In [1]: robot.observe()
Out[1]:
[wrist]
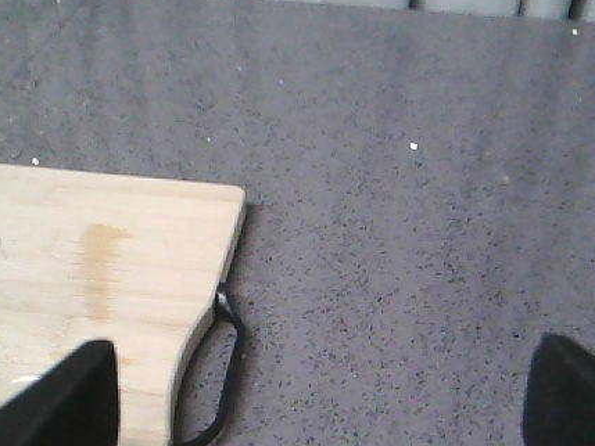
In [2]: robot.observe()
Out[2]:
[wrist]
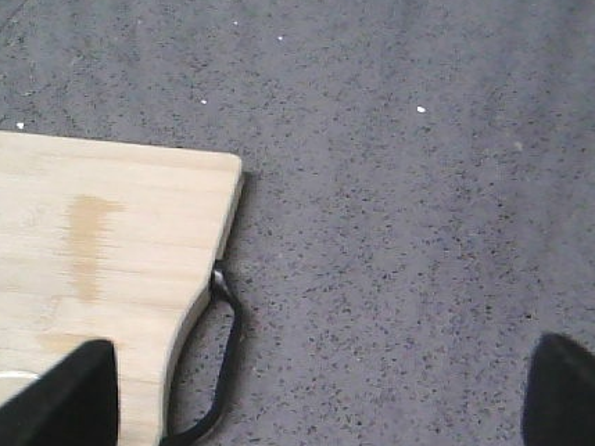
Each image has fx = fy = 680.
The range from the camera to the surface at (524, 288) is 0.362 meters.
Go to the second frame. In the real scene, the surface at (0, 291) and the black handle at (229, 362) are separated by 0.117 meters, point to point.
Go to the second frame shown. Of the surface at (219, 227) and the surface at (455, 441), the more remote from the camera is the surface at (219, 227).
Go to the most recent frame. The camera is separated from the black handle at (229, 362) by 0.319 meters.
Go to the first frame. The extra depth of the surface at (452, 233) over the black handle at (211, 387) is 0.086 meters.
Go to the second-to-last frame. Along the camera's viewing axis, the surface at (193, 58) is 0.596 meters out.
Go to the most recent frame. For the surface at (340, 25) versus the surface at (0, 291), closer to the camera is the surface at (0, 291).
